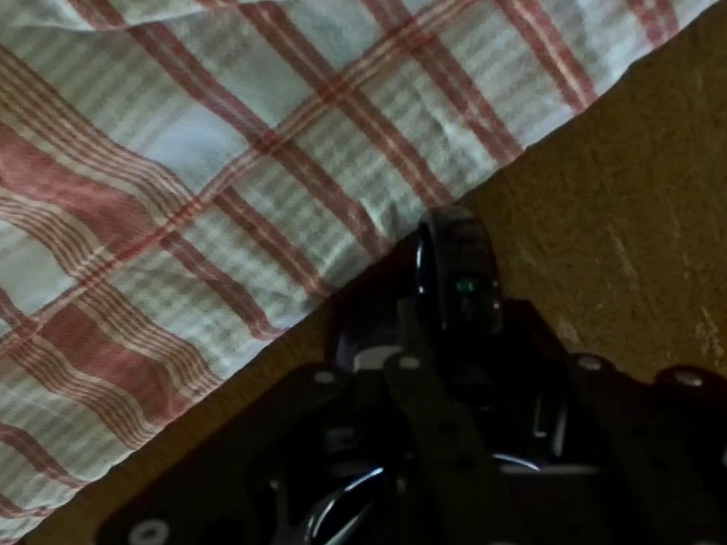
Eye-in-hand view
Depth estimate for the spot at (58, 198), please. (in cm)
~20.2 cm
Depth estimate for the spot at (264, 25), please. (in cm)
~17.5 cm
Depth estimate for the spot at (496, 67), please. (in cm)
~18.7 cm
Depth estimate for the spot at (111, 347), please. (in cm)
~23.8 cm
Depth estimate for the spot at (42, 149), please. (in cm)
~18.5 cm
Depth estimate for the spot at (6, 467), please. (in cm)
~25.6 cm
